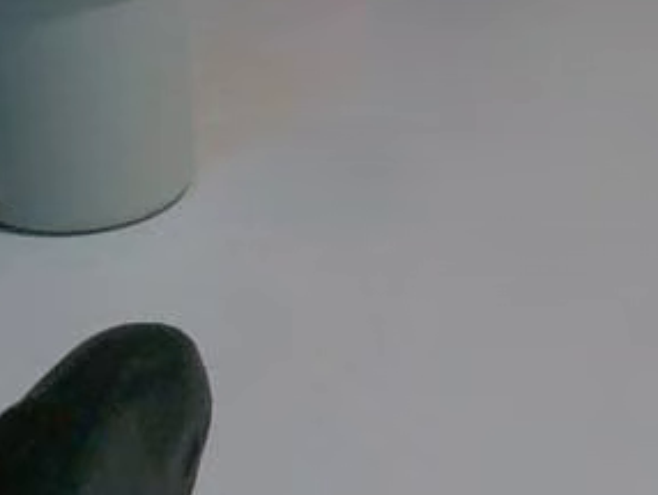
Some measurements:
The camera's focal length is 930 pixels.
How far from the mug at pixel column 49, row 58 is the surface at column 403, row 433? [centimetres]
~14.2 cm
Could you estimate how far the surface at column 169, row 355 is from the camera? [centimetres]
~9.3 cm
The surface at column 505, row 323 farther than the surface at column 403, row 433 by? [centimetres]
~4.0 cm
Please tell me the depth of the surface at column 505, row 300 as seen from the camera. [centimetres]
~27.3 cm
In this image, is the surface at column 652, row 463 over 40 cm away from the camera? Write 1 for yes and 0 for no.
0
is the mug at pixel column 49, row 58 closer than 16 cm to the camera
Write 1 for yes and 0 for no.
0
